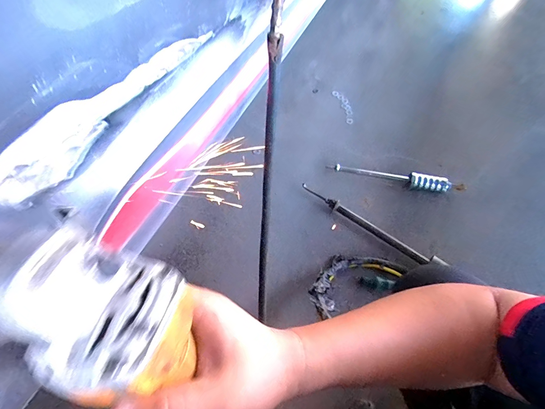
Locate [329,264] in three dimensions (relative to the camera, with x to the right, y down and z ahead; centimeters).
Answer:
(14.2, 15.0, 76.8)

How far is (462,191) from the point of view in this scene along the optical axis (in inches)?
34.36

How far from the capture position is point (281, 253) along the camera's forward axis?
79.7 cm

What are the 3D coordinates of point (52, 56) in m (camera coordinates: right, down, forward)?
(-0.133, -0.089, 0.185)

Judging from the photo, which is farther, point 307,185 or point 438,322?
point 307,185

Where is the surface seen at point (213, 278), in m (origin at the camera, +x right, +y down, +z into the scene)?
(-0.152, 0.189, 0.791)

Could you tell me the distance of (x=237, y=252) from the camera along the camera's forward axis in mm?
803

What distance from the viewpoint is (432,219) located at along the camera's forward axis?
87.7cm

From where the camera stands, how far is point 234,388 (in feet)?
0.63

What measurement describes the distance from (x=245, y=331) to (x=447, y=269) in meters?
0.68

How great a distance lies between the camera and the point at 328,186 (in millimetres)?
896

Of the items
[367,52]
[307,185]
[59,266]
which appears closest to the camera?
[59,266]

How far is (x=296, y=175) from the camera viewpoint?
900 millimetres

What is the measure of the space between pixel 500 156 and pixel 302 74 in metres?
1.06

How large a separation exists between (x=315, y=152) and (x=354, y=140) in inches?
5.29

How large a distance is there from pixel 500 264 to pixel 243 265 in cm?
70.2

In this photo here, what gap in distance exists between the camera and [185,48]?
28.2 centimetres

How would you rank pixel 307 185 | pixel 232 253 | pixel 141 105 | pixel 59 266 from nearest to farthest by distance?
pixel 59 266, pixel 141 105, pixel 232 253, pixel 307 185

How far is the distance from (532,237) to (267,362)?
1013 mm

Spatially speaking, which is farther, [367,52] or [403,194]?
[367,52]

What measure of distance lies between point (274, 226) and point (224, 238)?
0.14 metres

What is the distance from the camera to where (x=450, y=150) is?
153.6cm

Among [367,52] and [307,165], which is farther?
[367,52]
